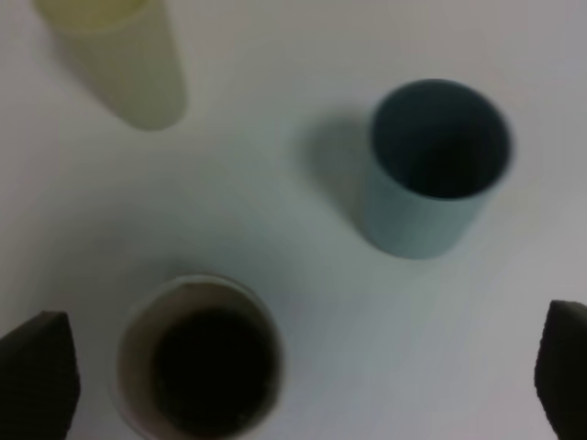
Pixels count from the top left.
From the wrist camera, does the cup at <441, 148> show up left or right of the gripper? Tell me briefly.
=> With the gripper as reference, the cup at <441, 148> sits to the right.
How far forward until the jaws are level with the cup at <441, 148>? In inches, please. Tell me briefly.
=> The approach depth from the fingertips to the cup at <441, 148> is about 8.1 inches.
